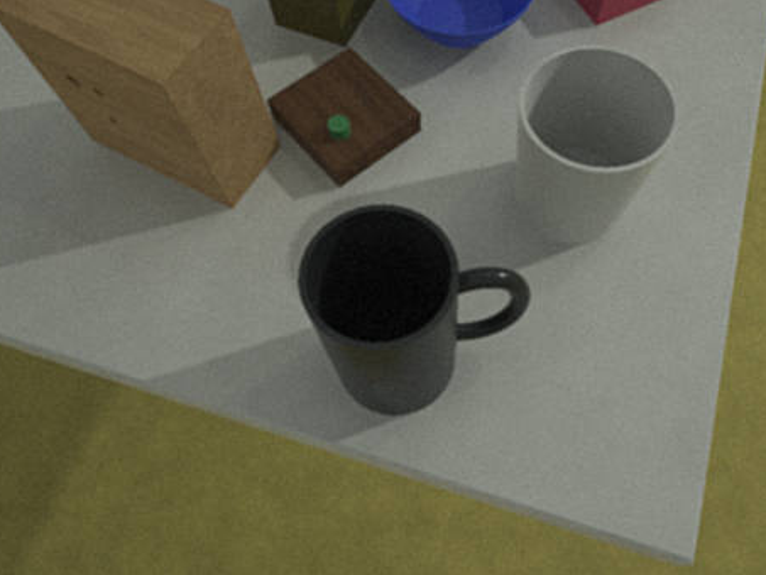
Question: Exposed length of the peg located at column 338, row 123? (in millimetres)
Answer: About 8 mm

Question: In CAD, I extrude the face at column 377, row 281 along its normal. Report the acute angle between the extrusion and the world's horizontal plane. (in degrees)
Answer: About 0 deg

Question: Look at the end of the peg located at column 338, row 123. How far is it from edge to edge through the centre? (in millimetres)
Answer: About 13 mm

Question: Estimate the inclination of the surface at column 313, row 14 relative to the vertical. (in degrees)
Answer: About 0 deg

